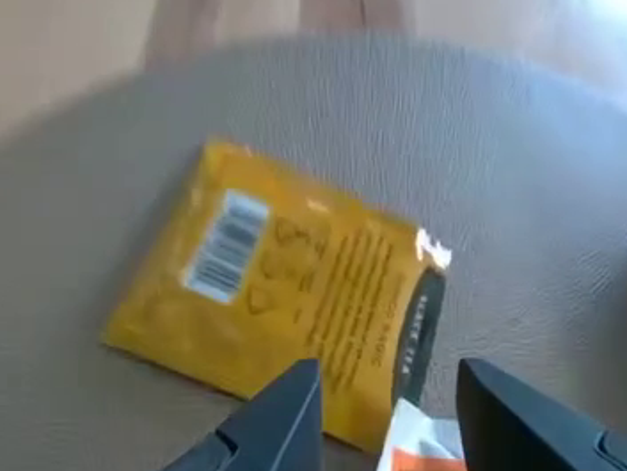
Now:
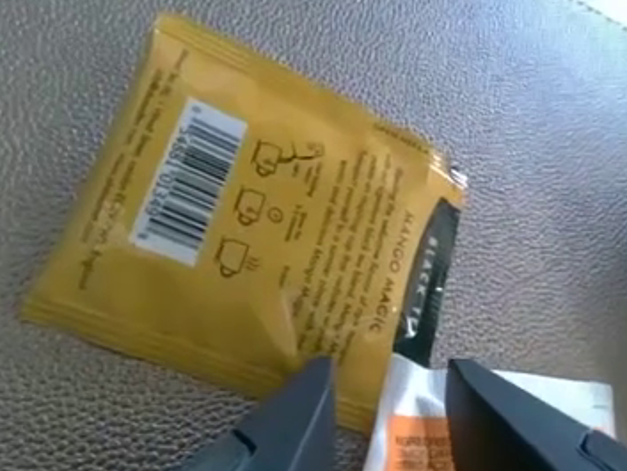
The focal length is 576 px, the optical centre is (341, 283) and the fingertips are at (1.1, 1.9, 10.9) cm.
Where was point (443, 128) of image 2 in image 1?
[434, 211]
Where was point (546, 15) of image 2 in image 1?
[536, 102]
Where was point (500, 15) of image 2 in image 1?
[495, 107]
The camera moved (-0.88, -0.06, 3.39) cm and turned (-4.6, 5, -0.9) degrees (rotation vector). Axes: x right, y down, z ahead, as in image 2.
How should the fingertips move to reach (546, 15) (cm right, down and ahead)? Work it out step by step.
Same point in image 1: (536, 102)
Lens distortion: small
With the camera's turn undone = (536, 102) rotated by (4.6, -5, 0.9) degrees = (489, 58)
Parallax in x = 489 - 546 = -57 px
Pixels from centre = 489 - 341 = 148 px
Depth = (focal length * move right - pixels from centre * move ahead) / parallax = (576 * (-0.88) - 148 * 3.39) / (-57) = (-506.88 - 501.72) / (-57) = -1008.6 / (-57) = 17.7 cm
Right of the camera = (x - centre x) * depth / focal length = (546 - 341) * 17.7 / 576 = 6.3 cm
Down from the camera = (y - centre y) * depth / focal length = (15 - 283) * 17.7 / 576 = -8.2 cm
From the fingertips = (right, down, depth) - fingertips = (6.3, -8.2, 17.7) - (1.1, 1.9, 10.9) = (5.2, -10.1, 6.8) cm
Between the fingers? no
